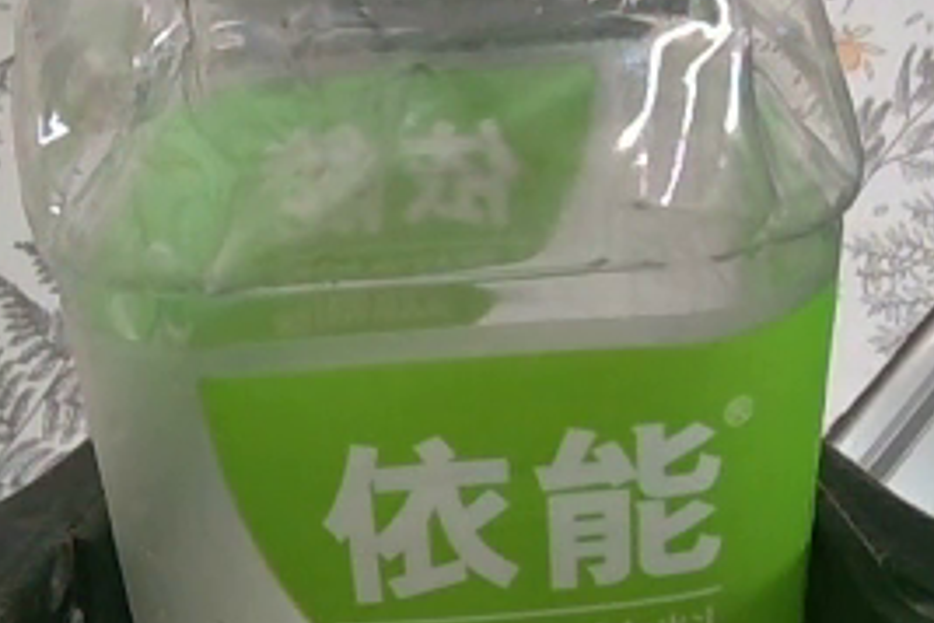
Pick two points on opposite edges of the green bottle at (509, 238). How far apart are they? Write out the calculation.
True size ~ 5.3 cm
Edge pixels: (40, 238), (841, 238)
Size in pixels = 841 - 40 = 801 px
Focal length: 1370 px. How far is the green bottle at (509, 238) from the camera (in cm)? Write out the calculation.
Depth = focal length * true size / size in pixels = 1370 * 5.3 / 801 = 9.1 cm
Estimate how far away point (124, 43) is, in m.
0.087
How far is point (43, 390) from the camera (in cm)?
36.0
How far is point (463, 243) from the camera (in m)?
0.084
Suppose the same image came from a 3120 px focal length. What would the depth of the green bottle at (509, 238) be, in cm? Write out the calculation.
Depth = focal length * true size / size in pixels = 3120 * 5.3 / 801 = 20.6 cm
